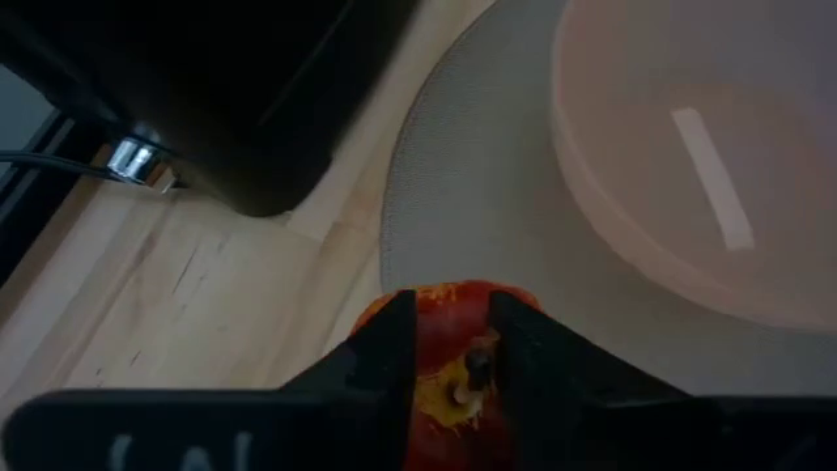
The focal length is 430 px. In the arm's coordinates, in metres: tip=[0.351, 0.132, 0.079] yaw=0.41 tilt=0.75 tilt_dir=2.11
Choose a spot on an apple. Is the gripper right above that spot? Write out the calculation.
Apple: pixel (450, 366)
Where the gripper would land: (460, 313)
Offset right in the image ≈ -0.002 m
Offset up in the image ≈ -0.013 m
Image right, in the arm's axes = (cos(yaw), sin(yaw)) = (cos(0.41), sin(0.41)) = (0.917, 0.399)
Image up, in the arm's axes = (-sin(yaw), cos(yaw)) = (-0.399, 0.917)
Move = offset right × image right + offset up × image up = -0.002 × (0.917, 0.399) + (-0.013) × (-0.399, 0.917) = (0.003, -0.013) m
Target = tip + move = (0.351, 0.132) + (0.003, -0.013) = (0.354, 0.119) m
Distance to move = √(0.003² + (-0.013)²) = 0.013 m
Lined up (within 0.02 m)? 0.013 < 0.02, so yes
